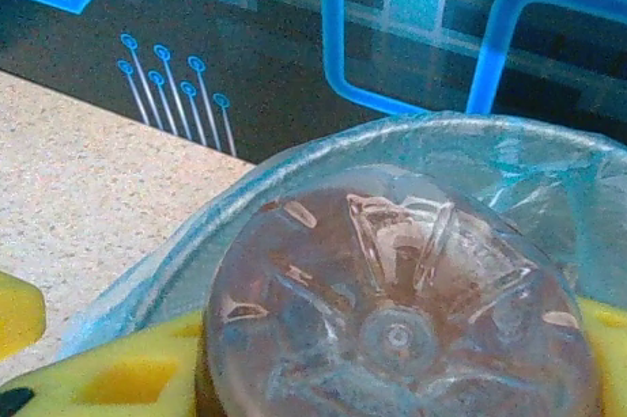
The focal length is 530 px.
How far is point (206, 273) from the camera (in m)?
0.20
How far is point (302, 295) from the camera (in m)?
0.07
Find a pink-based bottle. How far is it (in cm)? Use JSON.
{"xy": [382, 317], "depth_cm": 6.9}
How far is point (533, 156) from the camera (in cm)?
24.1
